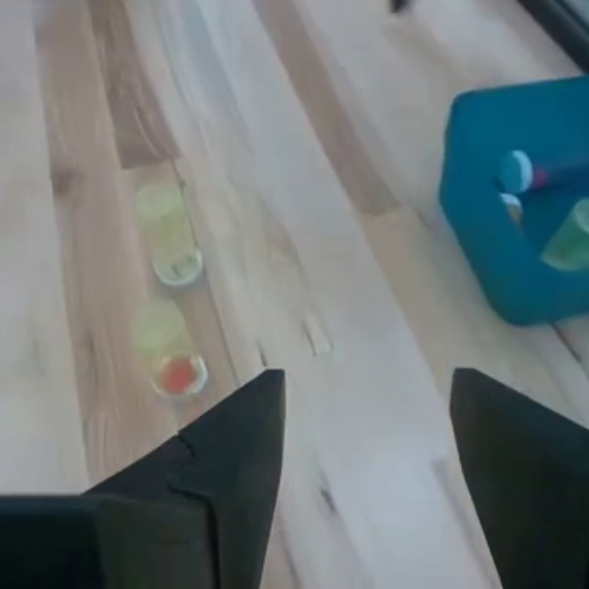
Distance from the jaw tips to the standing bottles at column 174, row 360 along the approach axis? Answer: roughly 5.7 in
What's the lateral misalignment of the standing bottles at column 174, row 360 relative to the jaws? Answer: left by 3.3 in
